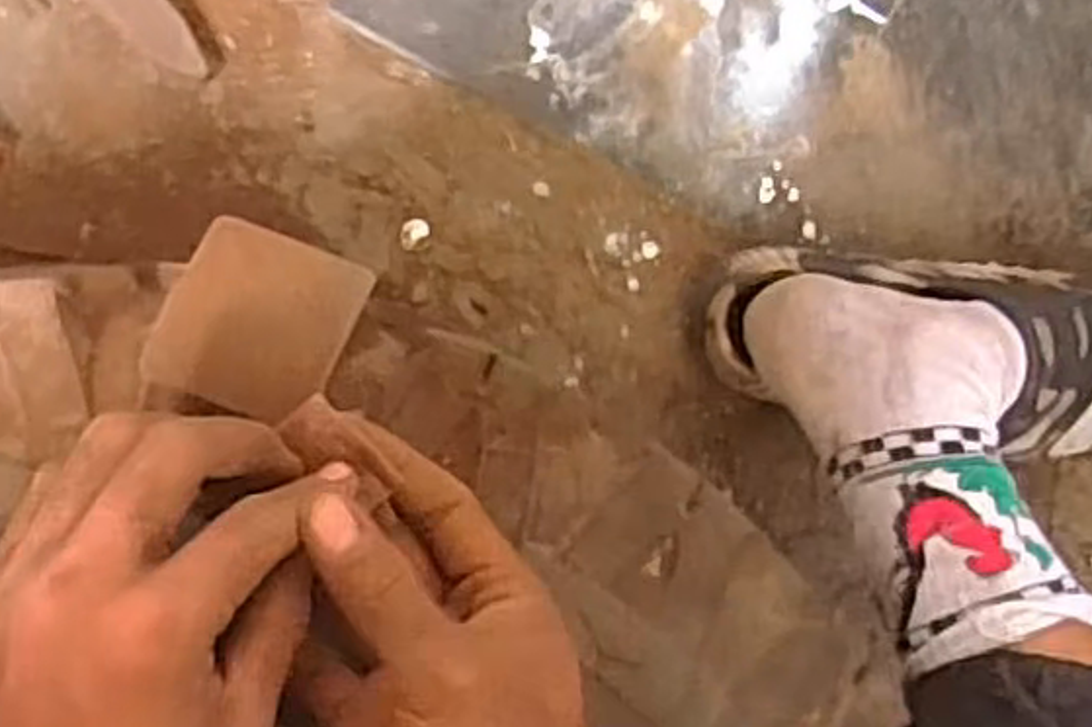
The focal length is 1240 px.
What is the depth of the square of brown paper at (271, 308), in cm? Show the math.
Opposite edges: (279, 232), (206, 415)
Actual size ≈ 6.9 cm
Size in the image = sqrt((279 - 206)^2 + (415 - 232)^2) = 197 px
Distance from the camera = focal length * actual size / size in the image = 1240 * 6.9 / 197 = 43.4 cm
